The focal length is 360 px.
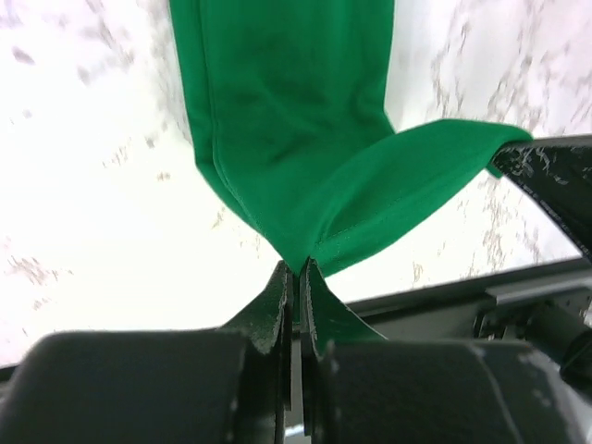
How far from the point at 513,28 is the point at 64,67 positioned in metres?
0.36

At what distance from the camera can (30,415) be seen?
0.098 feet

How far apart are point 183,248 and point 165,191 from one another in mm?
48

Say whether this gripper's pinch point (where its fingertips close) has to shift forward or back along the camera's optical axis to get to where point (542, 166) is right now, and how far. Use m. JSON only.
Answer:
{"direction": "forward", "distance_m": 0.027}

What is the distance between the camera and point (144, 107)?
243 millimetres

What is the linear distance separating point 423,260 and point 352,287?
3.25 inches

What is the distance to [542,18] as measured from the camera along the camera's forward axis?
1.062ft

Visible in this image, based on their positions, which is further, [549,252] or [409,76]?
[549,252]

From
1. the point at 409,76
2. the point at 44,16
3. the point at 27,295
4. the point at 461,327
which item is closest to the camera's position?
the point at 44,16

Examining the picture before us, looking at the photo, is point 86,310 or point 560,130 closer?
point 86,310

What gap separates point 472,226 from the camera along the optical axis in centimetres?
38.6

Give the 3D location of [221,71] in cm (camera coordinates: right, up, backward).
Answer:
(-5.4, 10.2, -24.3)

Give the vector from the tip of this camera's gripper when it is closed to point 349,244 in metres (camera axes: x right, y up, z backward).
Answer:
(0.023, 0.009, -0.012)

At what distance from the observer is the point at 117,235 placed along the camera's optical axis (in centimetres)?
26.6

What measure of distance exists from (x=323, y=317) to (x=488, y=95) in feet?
1.08

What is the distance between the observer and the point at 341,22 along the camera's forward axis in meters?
0.26

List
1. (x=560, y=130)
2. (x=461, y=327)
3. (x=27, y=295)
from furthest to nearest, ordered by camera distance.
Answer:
(x=461, y=327), (x=560, y=130), (x=27, y=295)

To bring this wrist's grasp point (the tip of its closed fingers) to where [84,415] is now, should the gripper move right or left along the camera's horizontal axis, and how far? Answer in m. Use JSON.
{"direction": "left", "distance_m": 0.016}

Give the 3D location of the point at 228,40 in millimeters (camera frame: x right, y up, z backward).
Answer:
(-48, 122, -239)

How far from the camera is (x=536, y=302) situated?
1.507 feet

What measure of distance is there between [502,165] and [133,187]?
0.24 meters

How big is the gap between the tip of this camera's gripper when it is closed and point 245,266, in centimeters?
16.9

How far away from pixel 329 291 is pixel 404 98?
0.25 meters

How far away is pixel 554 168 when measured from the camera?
0.565 ft

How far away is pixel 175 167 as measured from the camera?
26.3 cm

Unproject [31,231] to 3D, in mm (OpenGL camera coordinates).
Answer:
(-185, -5, -246)
